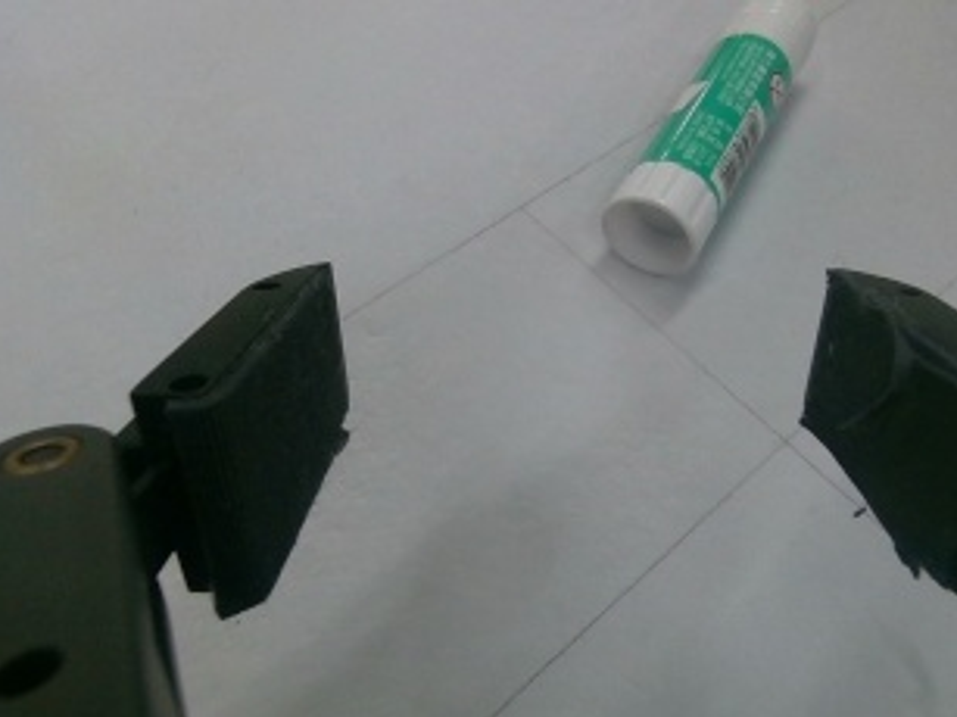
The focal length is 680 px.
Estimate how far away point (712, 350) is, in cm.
16.3
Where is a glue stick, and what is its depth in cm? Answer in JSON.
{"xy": [671, 194], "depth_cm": 15.6}
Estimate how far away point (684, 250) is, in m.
0.161
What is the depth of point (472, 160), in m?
0.196
